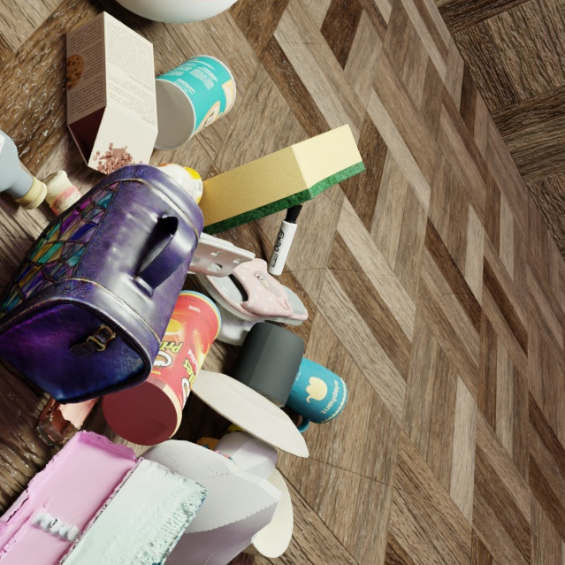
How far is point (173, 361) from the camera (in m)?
0.901
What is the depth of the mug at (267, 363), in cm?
114.1
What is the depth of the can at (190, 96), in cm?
115.6
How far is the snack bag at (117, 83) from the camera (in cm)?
104.1
